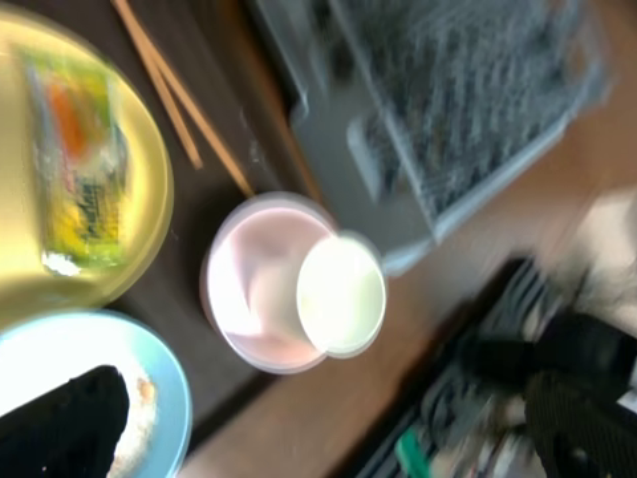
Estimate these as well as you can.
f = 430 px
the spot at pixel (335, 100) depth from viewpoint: 13 inches
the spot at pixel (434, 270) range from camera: 19 inches
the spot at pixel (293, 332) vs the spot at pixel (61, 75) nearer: the spot at pixel (61, 75)
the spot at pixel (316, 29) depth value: 13 inches
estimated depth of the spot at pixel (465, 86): 21 inches
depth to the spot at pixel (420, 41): 20 inches
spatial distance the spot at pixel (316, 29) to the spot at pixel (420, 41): 8 inches
